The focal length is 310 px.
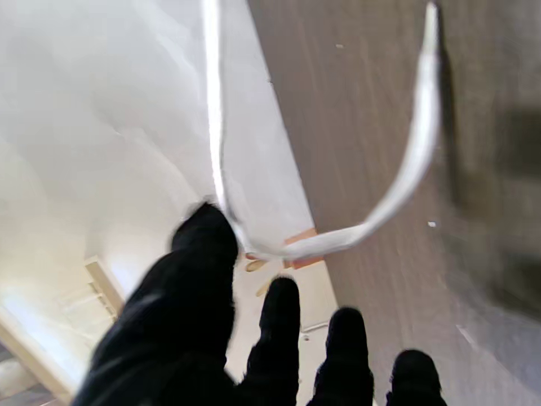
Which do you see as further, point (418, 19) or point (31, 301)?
point (31, 301)

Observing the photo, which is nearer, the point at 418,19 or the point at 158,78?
the point at 418,19

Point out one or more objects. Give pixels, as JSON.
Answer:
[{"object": "lace", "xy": [404, 169]}]

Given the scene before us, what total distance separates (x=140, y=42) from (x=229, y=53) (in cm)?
10.5

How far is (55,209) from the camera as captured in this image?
38.7 cm

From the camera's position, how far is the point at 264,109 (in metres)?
0.41

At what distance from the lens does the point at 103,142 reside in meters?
0.38

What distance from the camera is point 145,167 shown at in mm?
398

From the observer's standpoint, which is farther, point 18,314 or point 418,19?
point 18,314

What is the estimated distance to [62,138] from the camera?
14.56 inches

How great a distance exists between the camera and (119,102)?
1.229 ft

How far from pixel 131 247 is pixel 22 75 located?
0.787 ft

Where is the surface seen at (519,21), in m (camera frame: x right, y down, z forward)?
(0.060, -0.043, 0.078)

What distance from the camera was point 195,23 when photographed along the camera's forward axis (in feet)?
1.21

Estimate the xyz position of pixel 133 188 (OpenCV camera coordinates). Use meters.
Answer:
(-0.181, -0.019, 0.402)

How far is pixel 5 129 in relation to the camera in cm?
35.4

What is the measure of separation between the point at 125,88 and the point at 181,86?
0.07 meters

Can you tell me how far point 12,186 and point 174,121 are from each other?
0.713 ft
